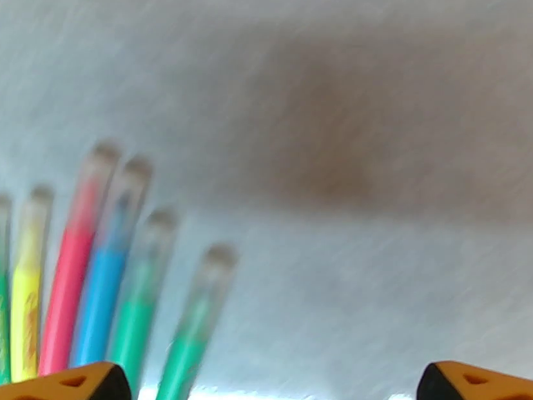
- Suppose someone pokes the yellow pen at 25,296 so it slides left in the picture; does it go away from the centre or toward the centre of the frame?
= away from the centre
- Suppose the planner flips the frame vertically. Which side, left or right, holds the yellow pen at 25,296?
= left
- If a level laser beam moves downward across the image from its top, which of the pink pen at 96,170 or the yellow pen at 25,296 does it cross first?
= the pink pen
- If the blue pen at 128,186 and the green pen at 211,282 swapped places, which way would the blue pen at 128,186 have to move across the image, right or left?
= right
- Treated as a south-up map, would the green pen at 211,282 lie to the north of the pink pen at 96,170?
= yes
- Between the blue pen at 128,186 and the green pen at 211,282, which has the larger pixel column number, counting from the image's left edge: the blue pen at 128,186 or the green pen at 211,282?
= the green pen
